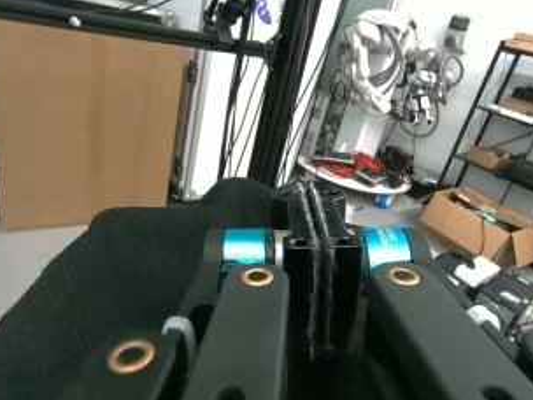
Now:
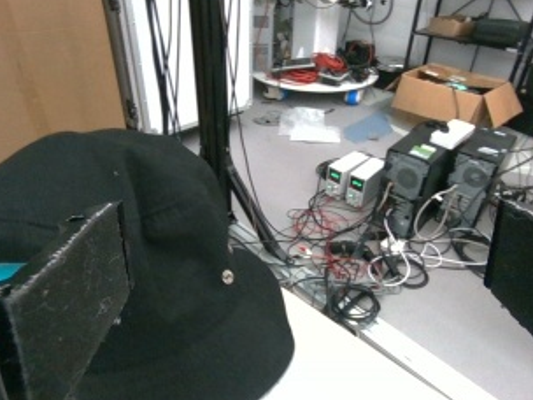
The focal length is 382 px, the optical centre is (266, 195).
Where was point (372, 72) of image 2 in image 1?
[406, 181]
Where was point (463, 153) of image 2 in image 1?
[485, 293]
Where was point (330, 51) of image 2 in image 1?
[370, 153]
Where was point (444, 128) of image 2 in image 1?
[470, 264]
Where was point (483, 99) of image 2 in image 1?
[510, 236]
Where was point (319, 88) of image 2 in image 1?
[354, 185]
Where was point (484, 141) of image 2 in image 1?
[508, 286]
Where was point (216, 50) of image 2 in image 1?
[276, 147]
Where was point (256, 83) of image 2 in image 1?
[296, 165]
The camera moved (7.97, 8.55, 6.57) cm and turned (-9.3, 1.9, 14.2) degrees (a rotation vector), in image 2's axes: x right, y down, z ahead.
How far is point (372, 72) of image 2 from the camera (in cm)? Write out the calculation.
Same point in image 1: (406, 181)
Lens distortion: small
Without the rotation = (406, 181) rotated by (9.3, -1.9, -14.2) degrees = (380, 86)
Disparity in y = 86 - 72 = 14 px
Pixels from centre = 86 - 195 = -109 px
Depth = (focal length * move down - pixels from centre * move ahead) / disparity = (382 * 8.55 - (-109) * 6.57) / 14 = (3266.1 - (-716.13)) / 14 = 3982.23 / 14 = 284.4 cm
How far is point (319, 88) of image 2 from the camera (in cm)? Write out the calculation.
Same point in image 1: (354, 185)
Lens distortion: small
Without the rotation = (354, 185) rotated by (9.3, -1.9, -14.2) degrees = (330, 103)
Disparity in y = 103 - 88 = 15 px
Pixels from centre = 103 - 195 = -92 px
Depth = (focal length * move down - pixels from centre * move ahead) / disparity = (382 * 8.55 - (-92) * 6.57) / 15 = (3266.1 - (-604.44)) / 15 = 3870.54 / 15 = 258.0 cm
